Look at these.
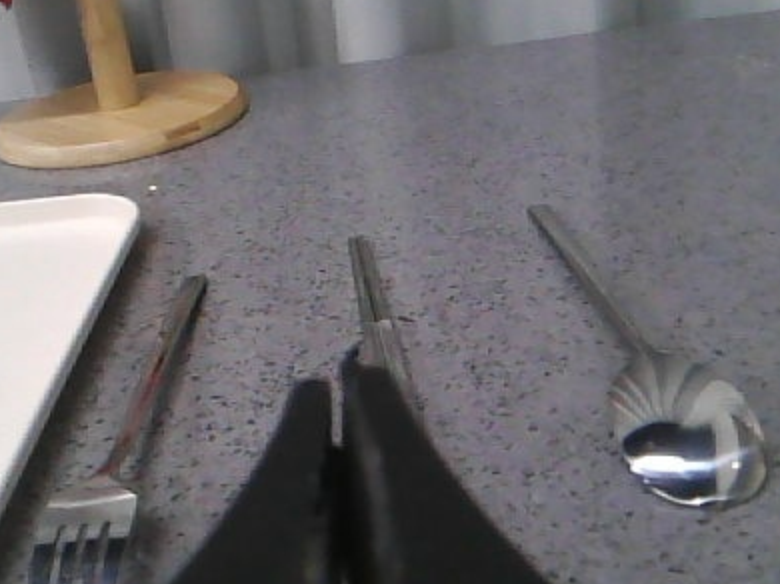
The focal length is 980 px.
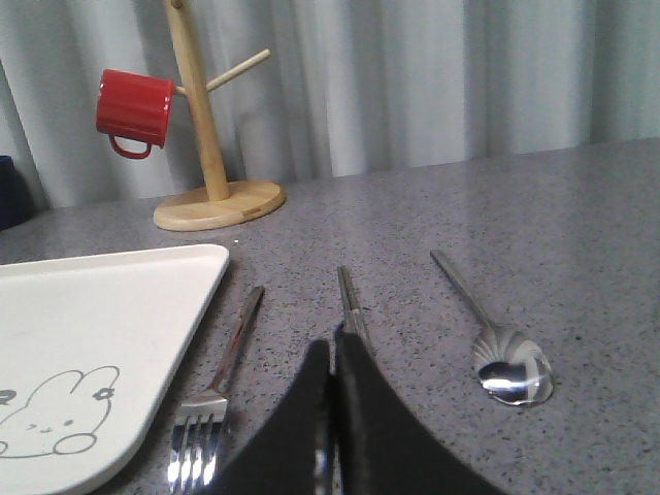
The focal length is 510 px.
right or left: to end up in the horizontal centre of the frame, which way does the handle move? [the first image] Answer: right
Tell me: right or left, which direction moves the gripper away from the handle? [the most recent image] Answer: right
